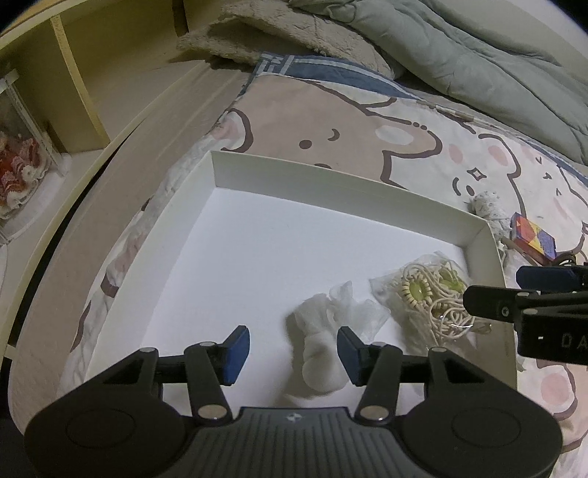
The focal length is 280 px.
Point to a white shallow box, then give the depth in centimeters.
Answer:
(323, 184), 27.1 centimeters

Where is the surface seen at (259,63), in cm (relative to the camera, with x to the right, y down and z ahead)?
(-7.4, -44.4, 46.6)

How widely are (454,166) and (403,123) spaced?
0.118m

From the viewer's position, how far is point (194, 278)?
0.781ft

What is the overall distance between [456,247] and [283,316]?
0.221m

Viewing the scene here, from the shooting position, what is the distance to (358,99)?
0.421m

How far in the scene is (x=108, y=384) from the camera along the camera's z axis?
0.222ft

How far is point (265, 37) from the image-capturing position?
444 millimetres

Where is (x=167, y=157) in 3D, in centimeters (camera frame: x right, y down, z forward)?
(-18.4, -16.4, 34.7)

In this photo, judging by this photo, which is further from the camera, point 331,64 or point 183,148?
point 331,64

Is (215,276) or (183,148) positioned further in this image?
(183,148)

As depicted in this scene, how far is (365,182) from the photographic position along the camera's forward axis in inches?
10.11

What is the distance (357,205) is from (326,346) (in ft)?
0.536

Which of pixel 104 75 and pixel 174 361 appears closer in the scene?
pixel 174 361

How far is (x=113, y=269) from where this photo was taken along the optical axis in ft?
0.735

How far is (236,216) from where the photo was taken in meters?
0.278

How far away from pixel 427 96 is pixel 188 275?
0.672m

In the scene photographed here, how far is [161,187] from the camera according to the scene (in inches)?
10.80
